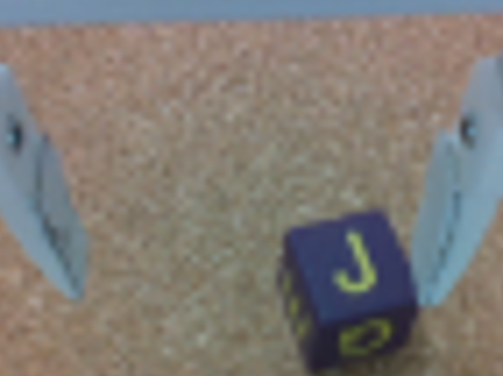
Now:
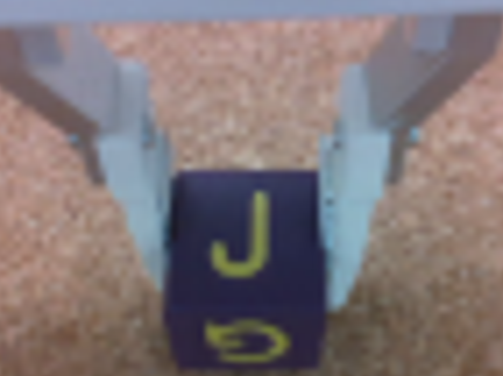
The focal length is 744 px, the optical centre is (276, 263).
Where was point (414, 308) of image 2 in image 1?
[492, 301]
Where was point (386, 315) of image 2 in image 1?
[472, 307]
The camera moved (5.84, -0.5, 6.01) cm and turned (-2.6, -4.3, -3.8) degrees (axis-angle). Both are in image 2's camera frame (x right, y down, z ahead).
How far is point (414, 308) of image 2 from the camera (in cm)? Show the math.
In image 1: (492, 301)
Lens distortion: small
Without the rotation = (492, 301) rotated by (2.6, 4.3, 3.8) degrees = (552, 284)
Disparity in x = 552 - 414 = 138 px
Pixels from centre = 552 - 276 = 276 px
Depth = (focal length * move right - pixels from centre * move ahead) / disparity = (744 * 5.84 - 276 * 6.01) / 138 = (4344.96 - 1658.76) / 138 = 2686.2 / 138 = 19.5 cm
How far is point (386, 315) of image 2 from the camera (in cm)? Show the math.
In image 1: (472, 307)
Lens distortion: small
Without the rotation = (472, 307) rotated by (2.6, 4.3, 3.8) degrees = (530, 289)
Disparity in x = 530 - 386 = 144 px
Pixels from centre = 530 - 276 = 254 px
Depth = (focal length * move right - pixels from centre * move ahead) / disparity = (744 * 5.84 - 254 * 6.01) / 144 = (4344.96 - 1526.54) / 144 = 2818.42 / 144 = 19.6 cm
